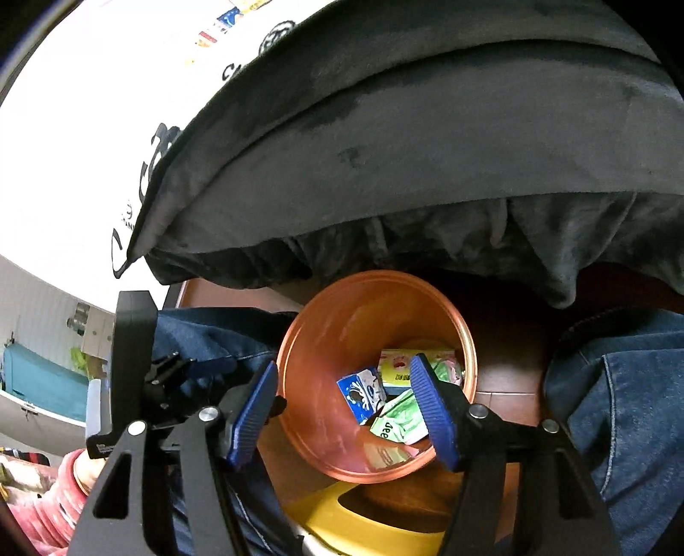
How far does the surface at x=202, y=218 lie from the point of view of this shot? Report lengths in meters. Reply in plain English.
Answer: From the lens, the surface at x=202, y=218 is about 0.259 m away.
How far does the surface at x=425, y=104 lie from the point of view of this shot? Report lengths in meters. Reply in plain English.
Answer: From the lens, the surface at x=425, y=104 is about 0.099 m away.
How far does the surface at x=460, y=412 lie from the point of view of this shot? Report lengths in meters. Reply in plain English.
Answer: From the lens, the surface at x=460, y=412 is about 0.076 m away.
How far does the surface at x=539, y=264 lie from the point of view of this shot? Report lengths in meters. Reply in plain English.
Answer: From the lens, the surface at x=539, y=264 is about 0.179 m away.
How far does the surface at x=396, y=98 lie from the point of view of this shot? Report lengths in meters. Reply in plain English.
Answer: From the lens, the surface at x=396, y=98 is about 0.100 m away.
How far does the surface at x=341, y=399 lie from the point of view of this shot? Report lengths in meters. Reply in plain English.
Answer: From the lens, the surface at x=341, y=399 is about 0.413 m away.
